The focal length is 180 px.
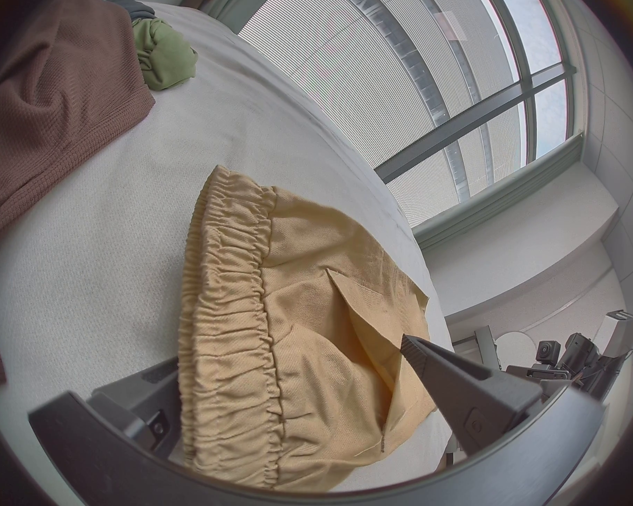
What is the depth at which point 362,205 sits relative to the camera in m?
0.402

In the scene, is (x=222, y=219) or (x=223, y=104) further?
(x=223, y=104)

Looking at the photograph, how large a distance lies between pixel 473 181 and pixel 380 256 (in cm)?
188.2

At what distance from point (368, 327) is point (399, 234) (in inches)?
23.74

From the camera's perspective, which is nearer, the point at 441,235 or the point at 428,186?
the point at 428,186

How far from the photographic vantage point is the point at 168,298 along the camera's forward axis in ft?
0.243

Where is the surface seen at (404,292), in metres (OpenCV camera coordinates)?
(0.135, 0.061, 0.257)

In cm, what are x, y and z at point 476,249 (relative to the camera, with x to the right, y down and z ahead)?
(165.1, -3.6, 149.2)

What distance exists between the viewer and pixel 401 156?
3.984 ft

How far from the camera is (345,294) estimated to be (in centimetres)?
13.3

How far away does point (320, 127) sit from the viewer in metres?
0.486

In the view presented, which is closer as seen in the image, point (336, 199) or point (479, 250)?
point (336, 199)

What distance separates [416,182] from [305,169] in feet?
4.759

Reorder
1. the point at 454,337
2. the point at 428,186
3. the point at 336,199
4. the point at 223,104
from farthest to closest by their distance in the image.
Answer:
the point at 454,337
the point at 428,186
the point at 336,199
the point at 223,104

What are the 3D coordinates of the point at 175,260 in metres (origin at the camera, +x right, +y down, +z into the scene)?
(-0.078, 0.004, 0.084)

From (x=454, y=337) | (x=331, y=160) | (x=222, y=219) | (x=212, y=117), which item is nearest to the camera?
(x=222, y=219)

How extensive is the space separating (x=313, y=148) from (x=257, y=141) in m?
0.164

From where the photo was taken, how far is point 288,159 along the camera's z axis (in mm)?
229

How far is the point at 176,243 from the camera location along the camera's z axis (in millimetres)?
88

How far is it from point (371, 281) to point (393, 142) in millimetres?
1397

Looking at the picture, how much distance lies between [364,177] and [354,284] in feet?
1.892

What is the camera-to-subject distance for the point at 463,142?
39.77 inches

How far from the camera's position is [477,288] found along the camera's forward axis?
4.595 feet
